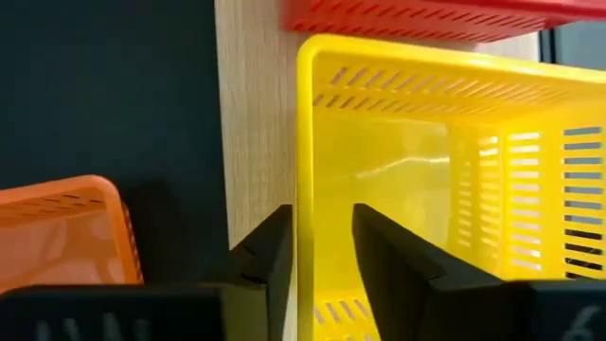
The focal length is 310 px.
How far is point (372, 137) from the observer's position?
16.7 centimetres

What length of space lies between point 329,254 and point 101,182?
110 mm

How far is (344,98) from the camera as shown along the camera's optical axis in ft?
0.45

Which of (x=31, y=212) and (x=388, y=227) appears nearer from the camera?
(x=388, y=227)

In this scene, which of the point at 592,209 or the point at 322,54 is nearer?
the point at 322,54

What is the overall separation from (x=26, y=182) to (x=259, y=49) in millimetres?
134

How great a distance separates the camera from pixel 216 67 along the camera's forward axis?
0.18m

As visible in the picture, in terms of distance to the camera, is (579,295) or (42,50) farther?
(42,50)

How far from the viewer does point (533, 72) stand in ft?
0.35

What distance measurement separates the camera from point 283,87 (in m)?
0.15

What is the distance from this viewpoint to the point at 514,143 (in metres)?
0.18

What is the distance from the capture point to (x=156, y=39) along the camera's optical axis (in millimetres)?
170

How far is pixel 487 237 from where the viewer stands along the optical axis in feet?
0.60

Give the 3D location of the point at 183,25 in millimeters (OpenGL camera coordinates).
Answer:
(-68, 82, -174)

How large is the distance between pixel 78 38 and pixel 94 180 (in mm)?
95

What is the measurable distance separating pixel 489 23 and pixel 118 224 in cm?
18.2

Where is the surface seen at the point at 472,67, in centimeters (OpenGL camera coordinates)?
(5.7, 3.4, -10.3)

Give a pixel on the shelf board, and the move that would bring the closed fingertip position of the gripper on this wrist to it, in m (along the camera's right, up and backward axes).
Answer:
(252,114), offset (-0.034, 0.045, -0.037)
